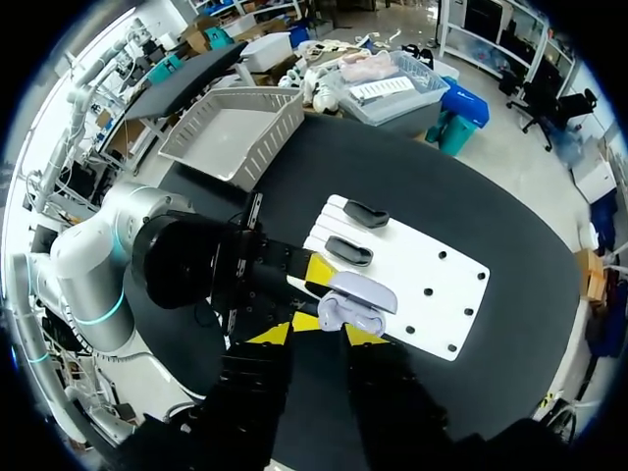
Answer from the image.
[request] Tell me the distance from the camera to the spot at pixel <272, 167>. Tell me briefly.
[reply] Looks like 38.1cm.
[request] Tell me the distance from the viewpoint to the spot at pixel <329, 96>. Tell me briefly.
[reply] Roughly 63.3cm from the viewpoint.
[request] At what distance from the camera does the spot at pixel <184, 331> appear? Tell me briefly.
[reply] I'd say 33.7cm.
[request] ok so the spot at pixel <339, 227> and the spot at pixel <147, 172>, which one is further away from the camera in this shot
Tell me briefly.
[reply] the spot at pixel <147, 172>
